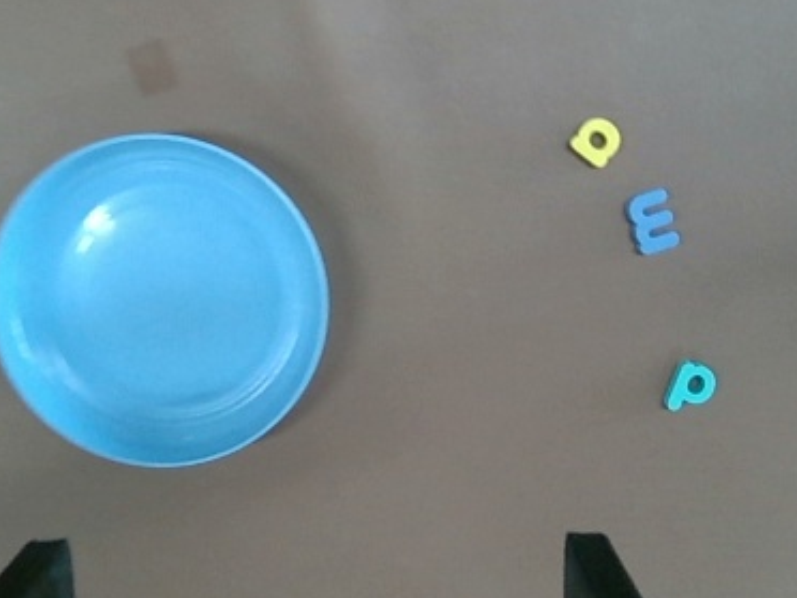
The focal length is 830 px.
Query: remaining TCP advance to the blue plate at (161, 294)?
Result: About 33.9 cm.
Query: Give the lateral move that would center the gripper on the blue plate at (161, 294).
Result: Left 11.9 cm.
